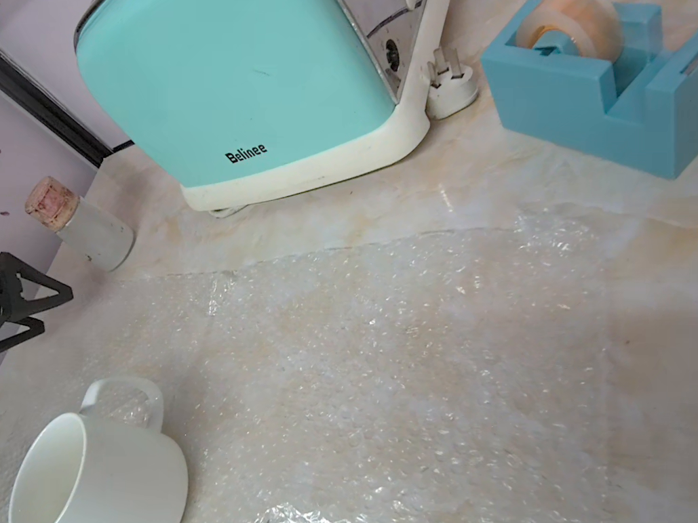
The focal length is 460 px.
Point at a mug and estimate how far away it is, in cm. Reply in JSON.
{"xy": [100, 488], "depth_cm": 28.6}
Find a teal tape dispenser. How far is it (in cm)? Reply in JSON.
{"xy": [629, 101], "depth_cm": 22.9}
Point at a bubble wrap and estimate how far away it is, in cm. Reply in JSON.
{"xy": [381, 381], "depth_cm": 29.4}
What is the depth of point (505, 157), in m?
0.312
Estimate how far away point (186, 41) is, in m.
0.312
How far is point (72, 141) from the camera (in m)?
0.789
